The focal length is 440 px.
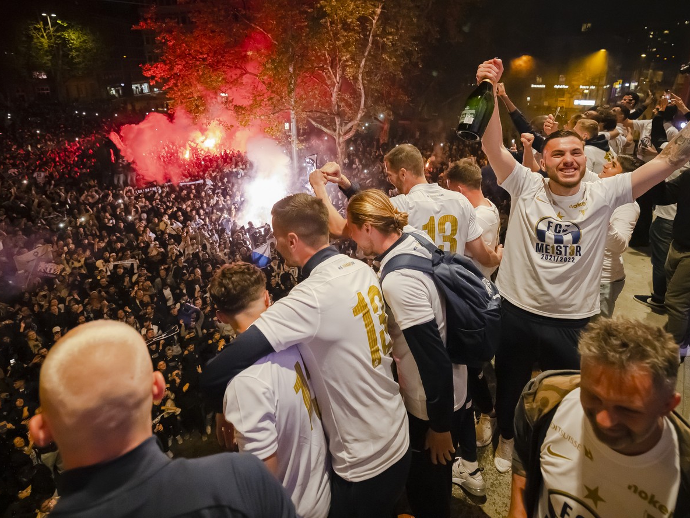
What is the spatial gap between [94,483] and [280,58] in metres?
15.2

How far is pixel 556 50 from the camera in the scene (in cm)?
3273

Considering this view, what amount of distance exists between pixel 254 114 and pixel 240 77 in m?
1.56

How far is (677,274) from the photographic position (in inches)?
184

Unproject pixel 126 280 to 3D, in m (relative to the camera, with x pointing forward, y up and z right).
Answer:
(8.73, -0.42, -4.43)

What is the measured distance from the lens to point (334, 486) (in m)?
2.43

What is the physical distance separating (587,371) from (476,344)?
3.90 feet

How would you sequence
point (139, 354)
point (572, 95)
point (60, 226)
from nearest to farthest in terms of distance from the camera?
point (139, 354) → point (60, 226) → point (572, 95)

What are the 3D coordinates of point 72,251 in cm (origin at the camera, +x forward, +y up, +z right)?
(987, 16, -631)

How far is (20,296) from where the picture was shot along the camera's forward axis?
8537 millimetres

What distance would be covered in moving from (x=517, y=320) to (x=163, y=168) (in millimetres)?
24243

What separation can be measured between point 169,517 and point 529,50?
3159 centimetres

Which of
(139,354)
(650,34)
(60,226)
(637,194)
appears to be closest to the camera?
(139,354)

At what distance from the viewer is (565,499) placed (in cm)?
172

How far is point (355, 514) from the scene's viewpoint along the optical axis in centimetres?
245

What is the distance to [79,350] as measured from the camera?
1.25 m

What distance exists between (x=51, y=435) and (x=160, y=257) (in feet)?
30.2

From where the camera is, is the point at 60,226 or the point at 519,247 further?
the point at 60,226

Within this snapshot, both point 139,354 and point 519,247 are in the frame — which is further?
point 519,247

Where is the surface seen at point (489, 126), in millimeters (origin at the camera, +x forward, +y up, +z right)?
(3266, 958, 1035)

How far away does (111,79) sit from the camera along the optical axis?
54046 mm

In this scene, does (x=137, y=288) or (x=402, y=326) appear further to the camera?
(x=137, y=288)

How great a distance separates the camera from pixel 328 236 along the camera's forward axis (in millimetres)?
2571
